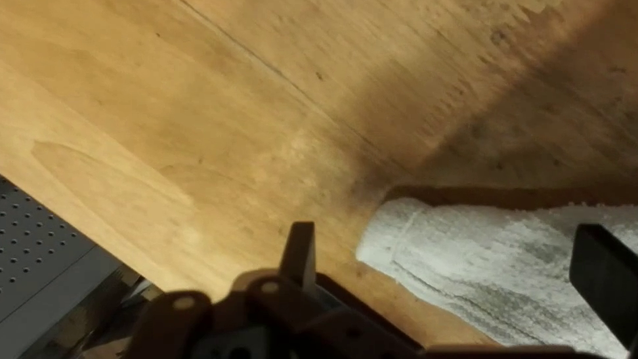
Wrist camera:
Point column 316, row 169 is at a depth of 199 mm.
Point column 316, row 169 lies at a distance from point column 600, row 199 of about 106 mm.
In camera coordinates, point column 122, row 327 has a depth of 1645 mm.
The Euclidean distance from point column 122, row 327 to point column 612, row 2 measures 1763 mm.
